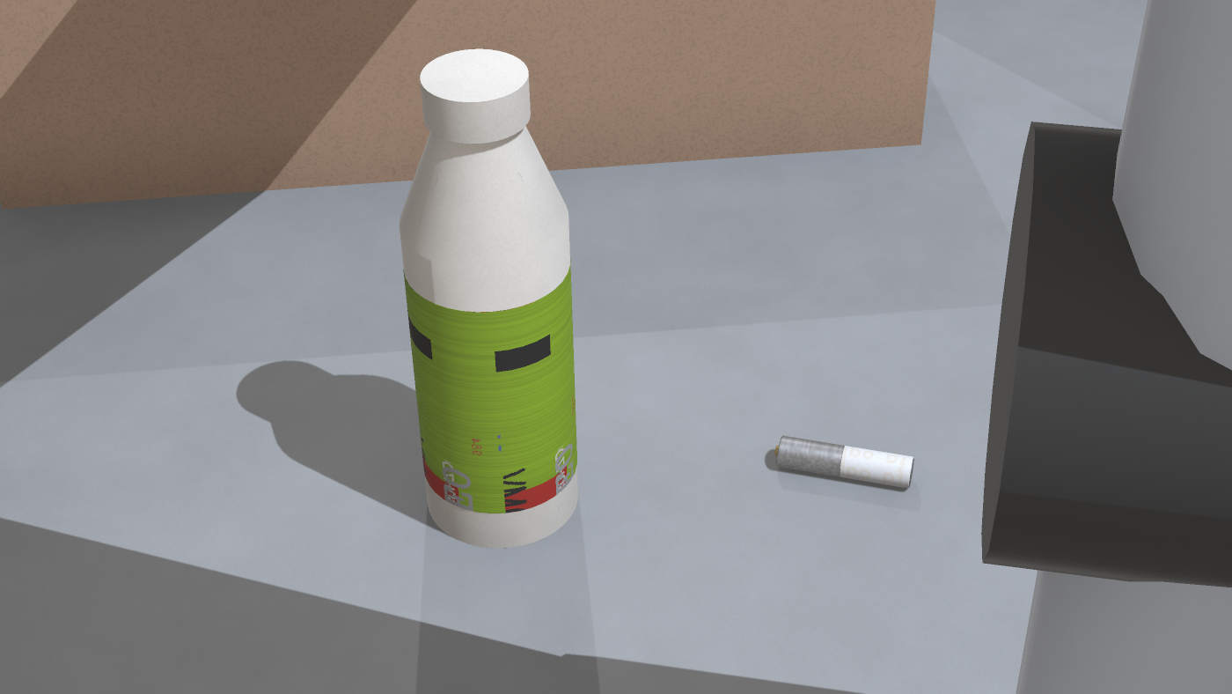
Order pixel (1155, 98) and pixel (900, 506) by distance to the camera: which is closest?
pixel (1155, 98)
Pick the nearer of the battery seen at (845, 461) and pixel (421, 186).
pixel (421, 186)
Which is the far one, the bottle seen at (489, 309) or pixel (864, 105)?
pixel (864, 105)
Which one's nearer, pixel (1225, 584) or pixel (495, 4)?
pixel (1225, 584)
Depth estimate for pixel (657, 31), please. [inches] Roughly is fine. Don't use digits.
twenty-nine inches
